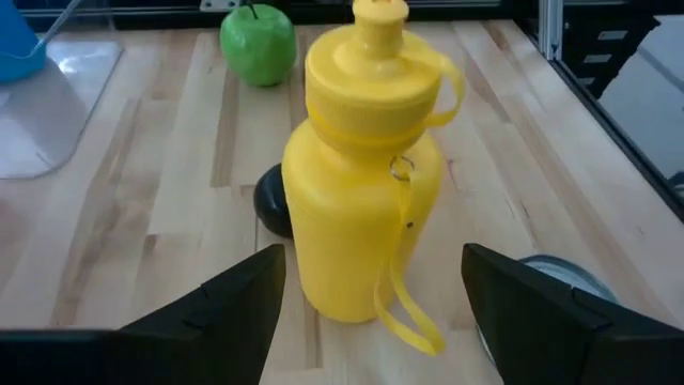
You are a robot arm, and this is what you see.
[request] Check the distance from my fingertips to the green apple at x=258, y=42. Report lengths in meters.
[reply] 0.307
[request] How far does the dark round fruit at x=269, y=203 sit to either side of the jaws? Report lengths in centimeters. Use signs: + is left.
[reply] 6.4
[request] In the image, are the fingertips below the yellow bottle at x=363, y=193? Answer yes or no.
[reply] yes
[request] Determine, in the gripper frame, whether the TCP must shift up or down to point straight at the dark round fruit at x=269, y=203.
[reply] down
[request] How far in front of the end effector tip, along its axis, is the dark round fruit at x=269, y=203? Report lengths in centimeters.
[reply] 13.3
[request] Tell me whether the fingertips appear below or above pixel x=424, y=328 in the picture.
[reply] above
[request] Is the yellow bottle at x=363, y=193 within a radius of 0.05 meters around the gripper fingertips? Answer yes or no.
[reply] yes
